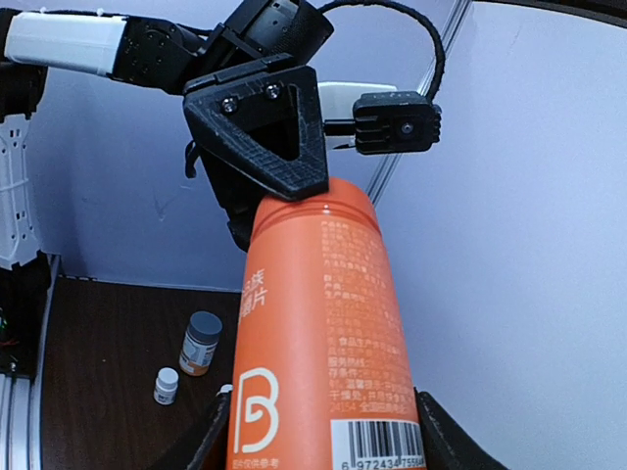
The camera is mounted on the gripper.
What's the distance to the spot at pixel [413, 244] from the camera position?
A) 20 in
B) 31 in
B) 31 in
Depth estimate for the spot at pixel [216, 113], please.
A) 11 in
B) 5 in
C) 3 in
B) 5 in
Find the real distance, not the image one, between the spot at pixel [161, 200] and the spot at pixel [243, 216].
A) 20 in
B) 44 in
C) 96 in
A) 20 in
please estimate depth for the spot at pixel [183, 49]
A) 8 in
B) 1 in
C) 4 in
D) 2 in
A) 8 in
